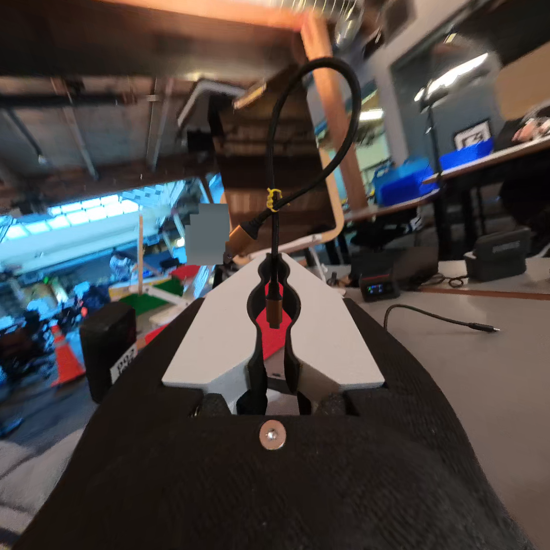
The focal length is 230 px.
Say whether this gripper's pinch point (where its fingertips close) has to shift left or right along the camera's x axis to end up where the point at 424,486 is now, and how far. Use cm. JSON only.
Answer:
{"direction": "right", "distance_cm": 2.8}

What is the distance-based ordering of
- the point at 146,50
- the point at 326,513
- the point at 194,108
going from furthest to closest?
the point at 146,50 → the point at 194,108 → the point at 326,513

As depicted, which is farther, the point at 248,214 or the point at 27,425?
the point at 27,425

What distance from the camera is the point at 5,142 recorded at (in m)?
3.528

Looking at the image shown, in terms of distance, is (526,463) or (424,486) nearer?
(424,486)

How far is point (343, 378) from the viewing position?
0.214 feet

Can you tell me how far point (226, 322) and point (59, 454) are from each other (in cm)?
34.9

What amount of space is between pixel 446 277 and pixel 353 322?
1.706ft

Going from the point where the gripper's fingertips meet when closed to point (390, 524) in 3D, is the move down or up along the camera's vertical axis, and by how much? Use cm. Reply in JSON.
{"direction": "down", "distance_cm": 5.5}

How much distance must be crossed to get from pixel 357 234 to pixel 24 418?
3.900m

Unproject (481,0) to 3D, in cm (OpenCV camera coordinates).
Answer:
(218.7, -291.2, 244.5)

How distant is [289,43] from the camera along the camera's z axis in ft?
8.954

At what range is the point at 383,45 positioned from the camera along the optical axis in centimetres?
313.6

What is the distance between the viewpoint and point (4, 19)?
5.040 ft

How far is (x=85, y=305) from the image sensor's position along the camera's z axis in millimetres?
4304

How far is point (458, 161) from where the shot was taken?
5.096 feet

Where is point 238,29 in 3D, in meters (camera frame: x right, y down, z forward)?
(-0.373, -2.530, 2.374)

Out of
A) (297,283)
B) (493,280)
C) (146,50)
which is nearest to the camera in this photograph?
(297,283)

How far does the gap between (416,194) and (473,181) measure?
1.118 feet

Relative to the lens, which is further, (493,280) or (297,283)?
(493,280)

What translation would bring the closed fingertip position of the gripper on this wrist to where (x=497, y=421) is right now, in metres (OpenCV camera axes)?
(0.202, 0.146, 0.055)

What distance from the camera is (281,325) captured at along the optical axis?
0.451m

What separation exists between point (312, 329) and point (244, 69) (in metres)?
3.413

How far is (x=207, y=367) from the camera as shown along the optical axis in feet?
0.225

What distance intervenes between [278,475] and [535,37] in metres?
1.871

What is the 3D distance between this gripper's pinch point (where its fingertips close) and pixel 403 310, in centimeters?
37.9

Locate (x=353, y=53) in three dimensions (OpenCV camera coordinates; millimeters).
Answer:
(1152, -3263, 3407)
